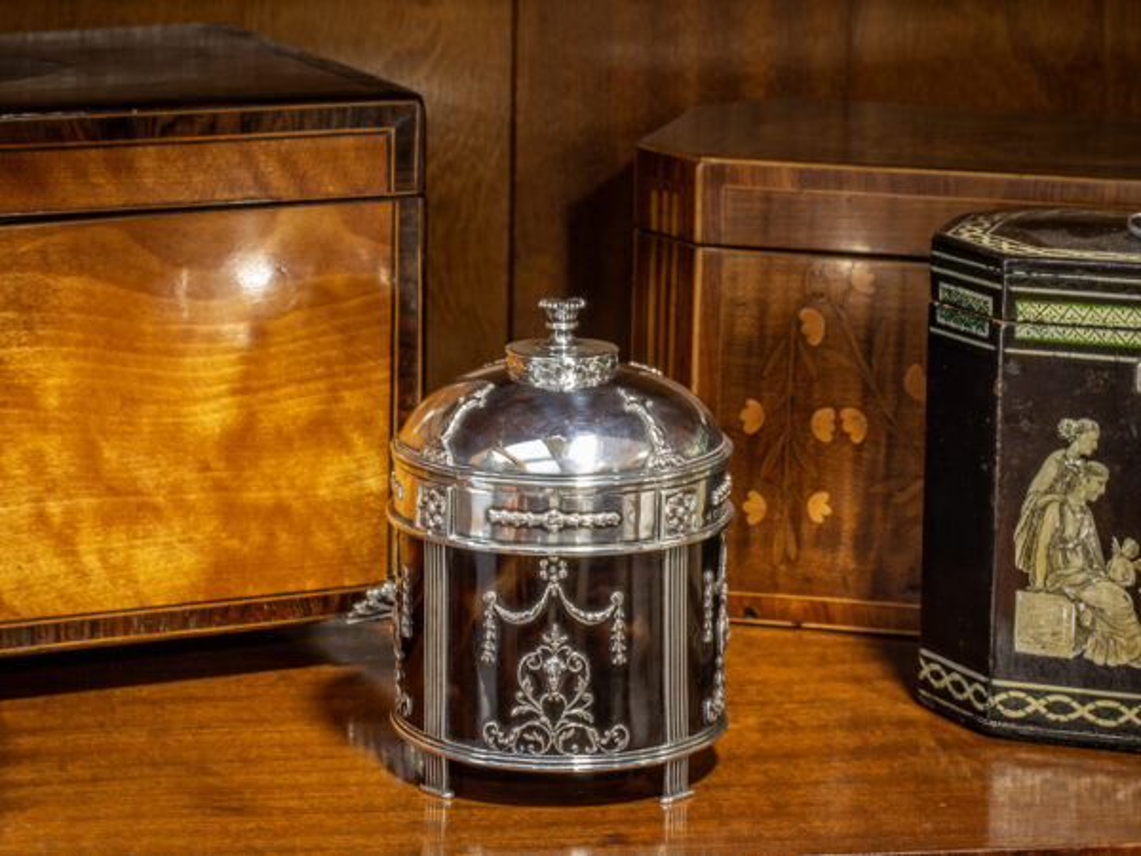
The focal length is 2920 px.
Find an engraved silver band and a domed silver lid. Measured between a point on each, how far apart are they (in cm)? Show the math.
Engraved silver band: at (563, 512), depth: about 74.0 cm
Domed silver lid: at (560, 455), depth: about 74.0 cm
Offset in the image plane: about 1.5 cm
Depth offset = 74.0 - 74.0 = 0.0 cm
Straight-line distance = sqrt(offset in the image plane^2 + depth offset^2) = sqrt(1.5^2 + 0.0^2) = 1.5 cm
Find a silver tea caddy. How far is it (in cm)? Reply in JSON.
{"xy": [558, 565], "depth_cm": 74.5}
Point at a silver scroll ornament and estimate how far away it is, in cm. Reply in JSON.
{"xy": [554, 676], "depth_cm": 75.1}
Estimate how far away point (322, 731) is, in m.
0.820
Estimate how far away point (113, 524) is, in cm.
82.1
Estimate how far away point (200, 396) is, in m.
0.822
